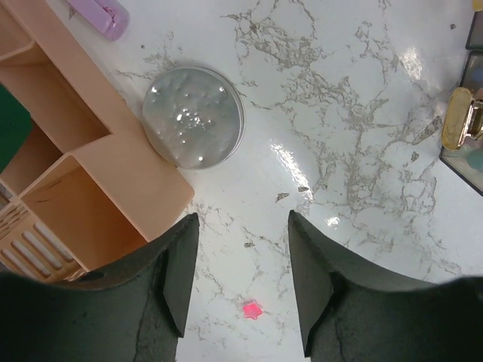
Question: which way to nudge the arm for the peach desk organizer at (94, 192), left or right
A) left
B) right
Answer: A)

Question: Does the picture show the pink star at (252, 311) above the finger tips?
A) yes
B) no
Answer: B)

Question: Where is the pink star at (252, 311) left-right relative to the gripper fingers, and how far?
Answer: right 0.4in

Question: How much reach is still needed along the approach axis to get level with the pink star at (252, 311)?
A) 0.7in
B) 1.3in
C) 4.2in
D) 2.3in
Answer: A)

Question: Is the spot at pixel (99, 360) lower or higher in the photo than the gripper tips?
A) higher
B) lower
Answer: B)

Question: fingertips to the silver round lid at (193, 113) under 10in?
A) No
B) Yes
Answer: B)

